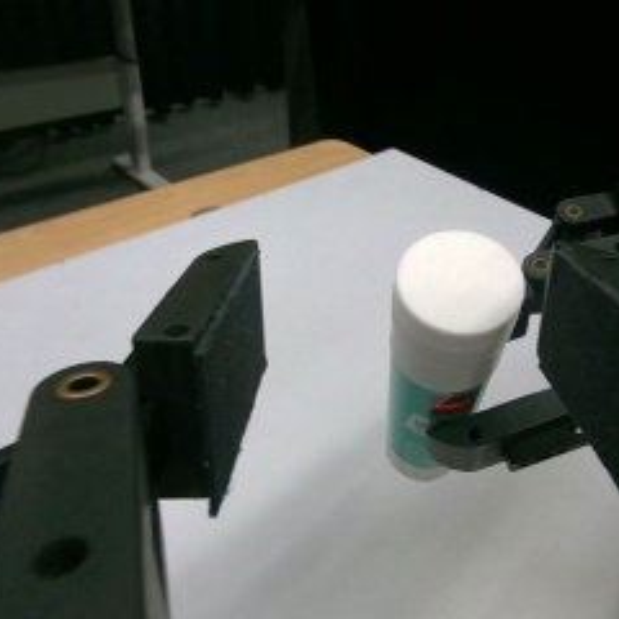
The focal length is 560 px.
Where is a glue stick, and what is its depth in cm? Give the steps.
Pixel: (460, 274)
Endpoints: (393, 339), (491, 371)
Span in the image = √((491 - 393)² + (371 - 339)²) = 103 px
Actual span ≈ 2.2 cm
Distance from the camera = focal length × actual span / span in the image = 560 × 2.2 / 103 = 12.0 cm
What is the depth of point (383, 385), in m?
0.364
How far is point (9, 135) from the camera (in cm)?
197.8
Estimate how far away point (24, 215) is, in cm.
168.6
